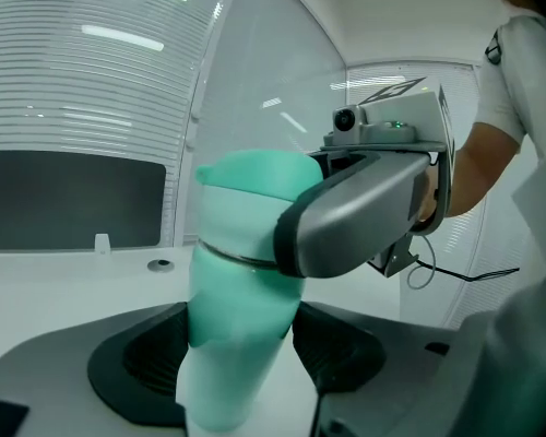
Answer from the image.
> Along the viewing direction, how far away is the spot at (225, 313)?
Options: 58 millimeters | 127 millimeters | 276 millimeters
58 millimeters
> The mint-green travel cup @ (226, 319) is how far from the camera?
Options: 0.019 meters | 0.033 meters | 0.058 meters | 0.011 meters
0.058 meters
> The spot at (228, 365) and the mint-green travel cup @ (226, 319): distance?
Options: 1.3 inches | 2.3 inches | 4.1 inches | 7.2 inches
1.3 inches
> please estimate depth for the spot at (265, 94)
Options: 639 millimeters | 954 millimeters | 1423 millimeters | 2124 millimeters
639 millimeters
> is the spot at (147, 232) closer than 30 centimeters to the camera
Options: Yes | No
No
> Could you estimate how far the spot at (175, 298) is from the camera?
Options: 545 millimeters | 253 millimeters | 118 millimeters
253 millimeters
